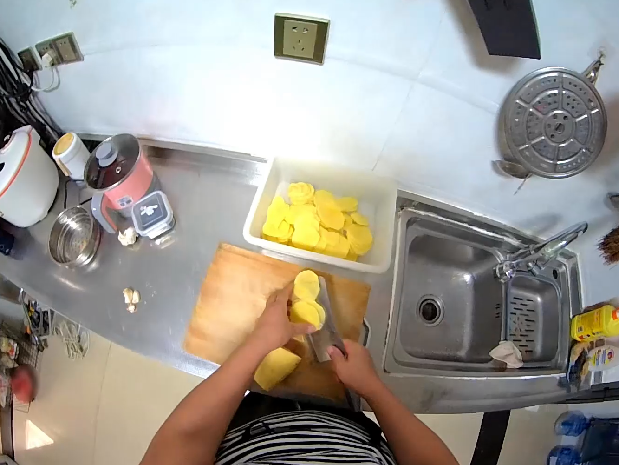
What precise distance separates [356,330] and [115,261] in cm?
60.5

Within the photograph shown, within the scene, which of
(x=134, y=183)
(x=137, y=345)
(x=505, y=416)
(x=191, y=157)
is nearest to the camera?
(x=137, y=345)

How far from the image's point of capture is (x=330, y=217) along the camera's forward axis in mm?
662

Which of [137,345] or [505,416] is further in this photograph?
[505,416]

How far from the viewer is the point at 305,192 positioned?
0.69m

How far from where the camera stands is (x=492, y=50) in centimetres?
26.9

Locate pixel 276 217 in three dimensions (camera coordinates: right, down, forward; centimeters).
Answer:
(-7.7, -3.6, 66.2)

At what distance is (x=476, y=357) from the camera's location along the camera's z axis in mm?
755

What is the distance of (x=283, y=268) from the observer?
0.64 m

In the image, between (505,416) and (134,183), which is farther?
(505,416)

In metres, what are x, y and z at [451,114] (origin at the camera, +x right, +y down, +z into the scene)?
(0.270, -0.225, 0.462)

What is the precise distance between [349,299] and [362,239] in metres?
0.15

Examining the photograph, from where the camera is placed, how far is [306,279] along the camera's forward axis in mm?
564

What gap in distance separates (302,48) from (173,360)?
65.6 cm

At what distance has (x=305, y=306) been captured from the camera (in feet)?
1.81

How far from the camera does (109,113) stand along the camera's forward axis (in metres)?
0.66

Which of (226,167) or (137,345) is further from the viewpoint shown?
(226,167)

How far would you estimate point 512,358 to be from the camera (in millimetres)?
621

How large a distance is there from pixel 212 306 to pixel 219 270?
7.8cm

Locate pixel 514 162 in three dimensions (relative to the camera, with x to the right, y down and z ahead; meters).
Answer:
(0.410, -0.142, 0.454)

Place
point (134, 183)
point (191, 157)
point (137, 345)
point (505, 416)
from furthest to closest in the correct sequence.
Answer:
point (505, 416), point (191, 157), point (134, 183), point (137, 345)

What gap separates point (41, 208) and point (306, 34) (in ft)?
2.75

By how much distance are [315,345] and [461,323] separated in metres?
0.58
